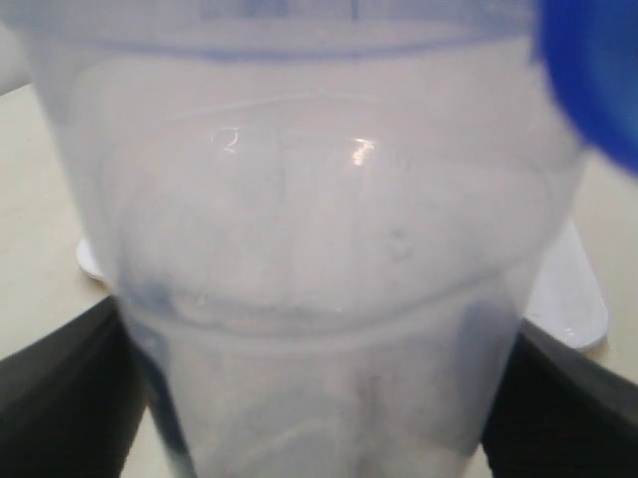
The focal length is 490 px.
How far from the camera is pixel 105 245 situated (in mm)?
269

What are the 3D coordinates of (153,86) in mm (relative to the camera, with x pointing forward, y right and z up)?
(329, -109, 87)

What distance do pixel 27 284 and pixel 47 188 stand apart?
10.4cm

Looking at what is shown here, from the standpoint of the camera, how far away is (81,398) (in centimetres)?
8.3

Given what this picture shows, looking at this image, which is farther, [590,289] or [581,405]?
[590,289]

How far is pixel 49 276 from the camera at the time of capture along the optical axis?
10.00 inches

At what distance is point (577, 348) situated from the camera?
0.683 feet

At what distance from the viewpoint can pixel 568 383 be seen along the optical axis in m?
0.080

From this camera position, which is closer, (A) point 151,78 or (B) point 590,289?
(B) point 590,289

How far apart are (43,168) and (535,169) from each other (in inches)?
13.28

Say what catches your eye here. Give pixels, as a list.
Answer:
- container (330, 248)

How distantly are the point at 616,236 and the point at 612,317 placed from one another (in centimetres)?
7.3

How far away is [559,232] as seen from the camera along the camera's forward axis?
0.279 meters

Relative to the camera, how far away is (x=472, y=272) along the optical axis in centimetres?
24.7

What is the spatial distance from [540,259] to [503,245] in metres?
0.019

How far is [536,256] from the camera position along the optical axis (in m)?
0.260

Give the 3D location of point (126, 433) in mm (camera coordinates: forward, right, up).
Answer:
(103, -40, -45)
